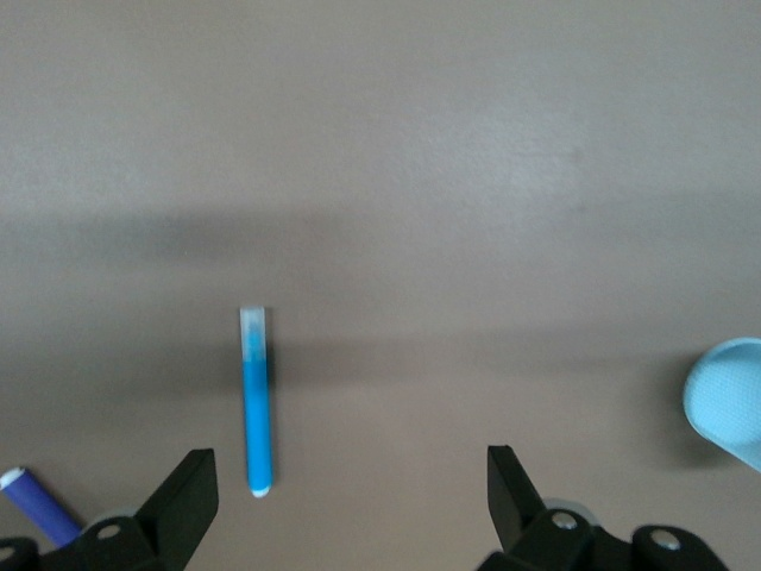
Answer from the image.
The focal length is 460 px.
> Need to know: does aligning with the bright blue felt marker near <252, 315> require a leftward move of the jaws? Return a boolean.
true
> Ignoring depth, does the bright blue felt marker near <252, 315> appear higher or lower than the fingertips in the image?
higher
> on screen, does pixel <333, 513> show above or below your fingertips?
below
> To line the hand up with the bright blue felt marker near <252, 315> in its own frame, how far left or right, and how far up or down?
left: 7.3 centimetres / up: 2.5 centimetres
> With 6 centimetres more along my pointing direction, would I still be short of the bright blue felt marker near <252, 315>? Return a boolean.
true
